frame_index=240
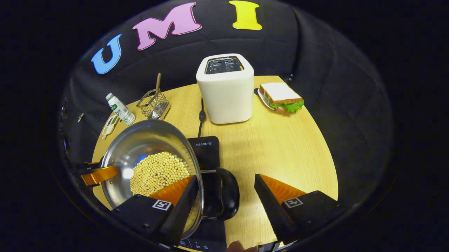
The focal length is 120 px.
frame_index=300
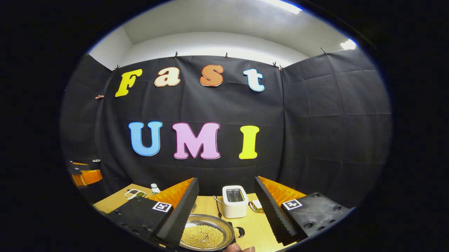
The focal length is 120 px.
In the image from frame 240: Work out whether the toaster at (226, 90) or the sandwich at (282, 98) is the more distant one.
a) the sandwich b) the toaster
a

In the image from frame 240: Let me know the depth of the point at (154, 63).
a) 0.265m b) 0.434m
b

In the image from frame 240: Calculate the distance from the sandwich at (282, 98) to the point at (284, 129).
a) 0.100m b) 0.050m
a

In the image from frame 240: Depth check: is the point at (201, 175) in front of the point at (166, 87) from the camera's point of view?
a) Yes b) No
a

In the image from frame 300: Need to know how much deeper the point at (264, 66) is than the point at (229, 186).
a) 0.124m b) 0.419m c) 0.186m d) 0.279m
b

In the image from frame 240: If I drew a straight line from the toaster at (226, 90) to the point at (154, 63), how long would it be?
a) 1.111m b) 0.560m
b

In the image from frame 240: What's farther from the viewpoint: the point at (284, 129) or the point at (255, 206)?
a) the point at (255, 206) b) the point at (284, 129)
b

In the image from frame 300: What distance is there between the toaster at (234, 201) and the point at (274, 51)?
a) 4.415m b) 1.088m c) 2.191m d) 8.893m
c

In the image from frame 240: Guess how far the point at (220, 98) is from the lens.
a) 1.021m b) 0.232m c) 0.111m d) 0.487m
b

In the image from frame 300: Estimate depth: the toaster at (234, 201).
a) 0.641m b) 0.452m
b

